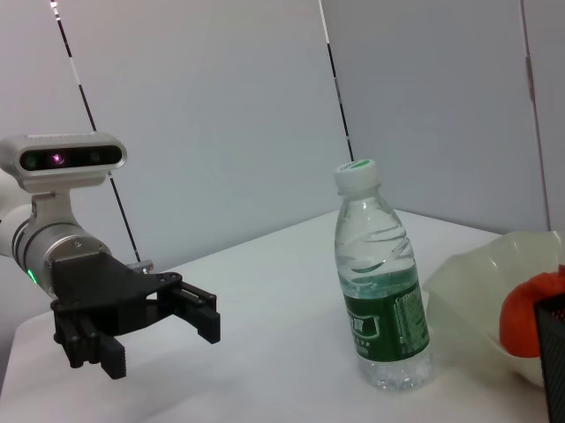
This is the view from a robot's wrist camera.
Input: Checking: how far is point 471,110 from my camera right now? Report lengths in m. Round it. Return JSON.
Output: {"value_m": 0.66}
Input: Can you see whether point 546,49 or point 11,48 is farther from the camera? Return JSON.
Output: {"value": "point 11,48"}
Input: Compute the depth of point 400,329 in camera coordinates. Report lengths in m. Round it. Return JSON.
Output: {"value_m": 0.40}
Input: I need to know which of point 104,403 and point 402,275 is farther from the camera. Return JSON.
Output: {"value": "point 104,403"}
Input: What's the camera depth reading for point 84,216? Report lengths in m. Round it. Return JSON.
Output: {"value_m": 0.83}
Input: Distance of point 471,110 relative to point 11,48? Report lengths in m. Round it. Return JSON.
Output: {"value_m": 0.63}
